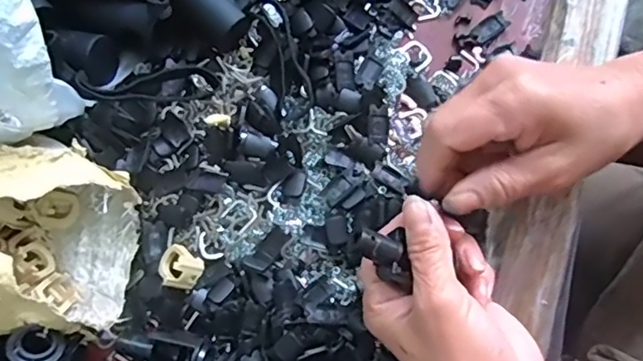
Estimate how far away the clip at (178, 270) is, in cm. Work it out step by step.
Opposite edges: (186, 248), (162, 285)
Physical size ≈ 2.6 cm
Apparent size = sqrt((186 - 162)^2 + (285 - 248)^2) = 44 px
Focal length ≈ 550 px
Depth = focal length * physical size / apparent size = 550 * 2.6 / 44 = 32.5 cm
